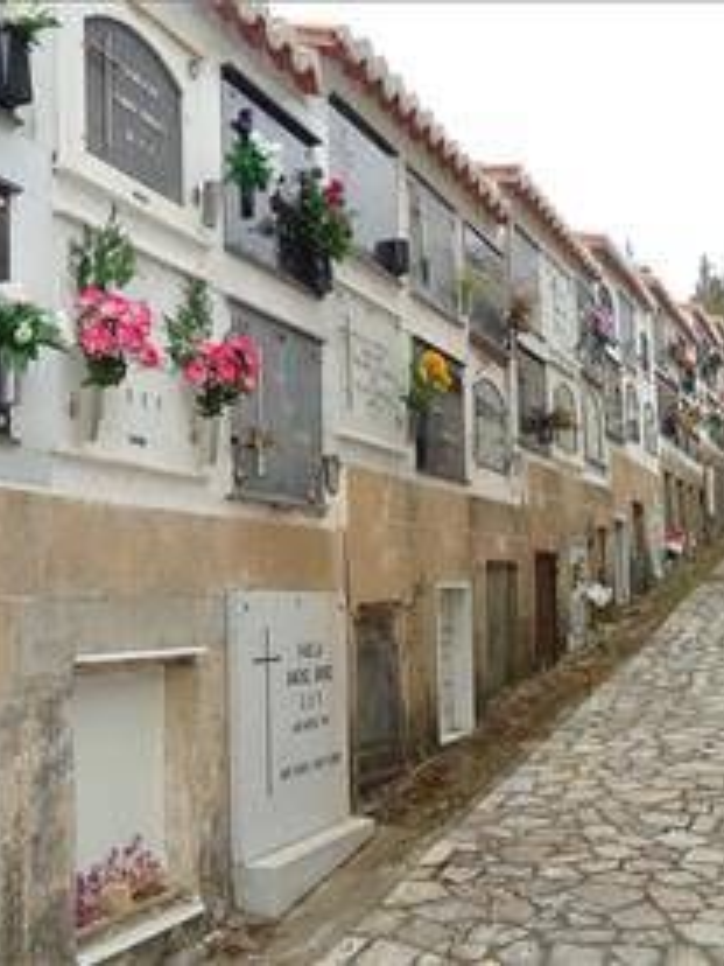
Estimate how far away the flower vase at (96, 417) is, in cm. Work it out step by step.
Edge pixels: (98, 386), (96, 441)
True size ≈ 25.3 cm
Apparent size = √((98 - 96)² + (441 - 386)²) = 55 px
Focal length ≈ 1380 px
Depth = focal length × true size / apparent size = 1380 × 25.3 / 55 = 634.8 cm
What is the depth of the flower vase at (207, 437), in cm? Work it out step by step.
Edge pixels: (209, 415), (209, 466)
True size ≈ 27.9 cm
Apparent size = 466 - 415 = 51 px
Depth = focal length × true size / apparent size = 1380 × 27.9 / 51 = 754.9 cm
